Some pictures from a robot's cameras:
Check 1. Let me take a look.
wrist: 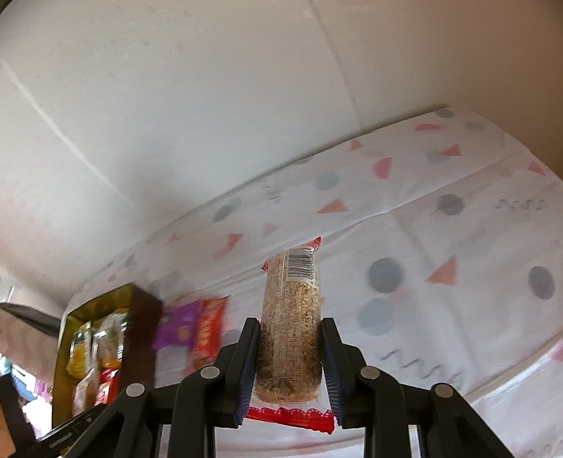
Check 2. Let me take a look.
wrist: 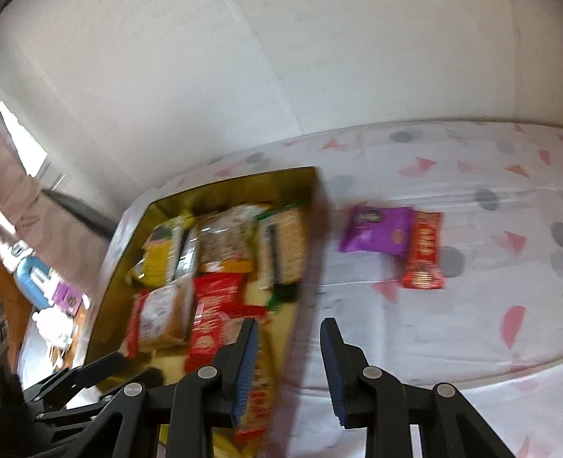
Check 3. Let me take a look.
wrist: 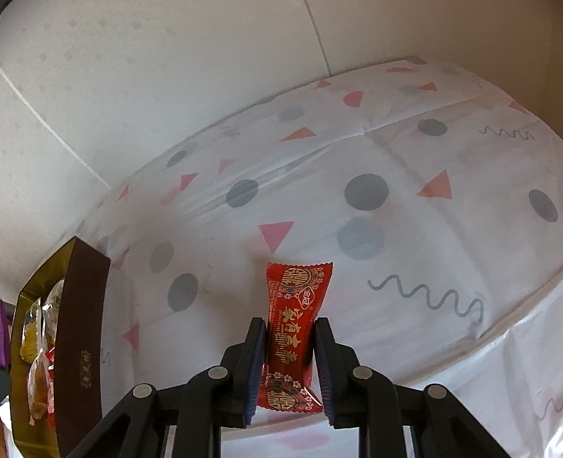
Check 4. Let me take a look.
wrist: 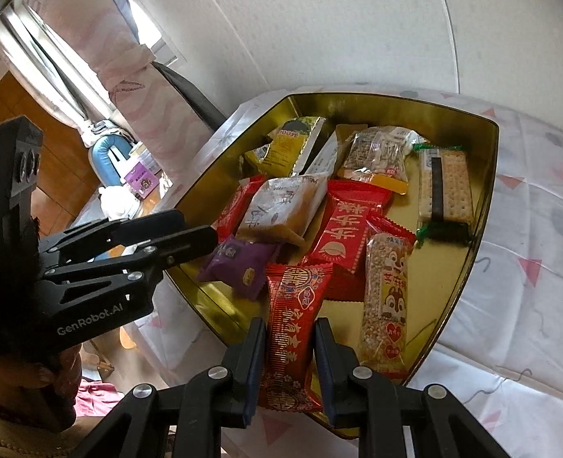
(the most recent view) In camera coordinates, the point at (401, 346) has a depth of 13 centimetres.
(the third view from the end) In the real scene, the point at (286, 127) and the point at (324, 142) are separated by 8 centimetres, point to point.
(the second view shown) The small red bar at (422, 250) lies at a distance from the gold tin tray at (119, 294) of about 36 centimetres.
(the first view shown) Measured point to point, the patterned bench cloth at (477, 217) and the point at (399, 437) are 21 centimetres apart.
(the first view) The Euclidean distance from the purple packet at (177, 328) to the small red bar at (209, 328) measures 4 centimetres.
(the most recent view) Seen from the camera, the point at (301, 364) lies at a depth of 9 centimetres.
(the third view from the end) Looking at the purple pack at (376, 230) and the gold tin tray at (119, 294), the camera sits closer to the purple pack.
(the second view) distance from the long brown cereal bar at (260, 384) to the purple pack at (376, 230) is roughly 15 centimetres
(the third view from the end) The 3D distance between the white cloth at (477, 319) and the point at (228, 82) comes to 42 centimetres.
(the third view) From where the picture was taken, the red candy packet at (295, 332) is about 10 centimetres away.
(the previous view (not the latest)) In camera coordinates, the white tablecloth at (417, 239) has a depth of 13 centimetres.
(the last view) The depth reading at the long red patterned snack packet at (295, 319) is 10 centimetres.
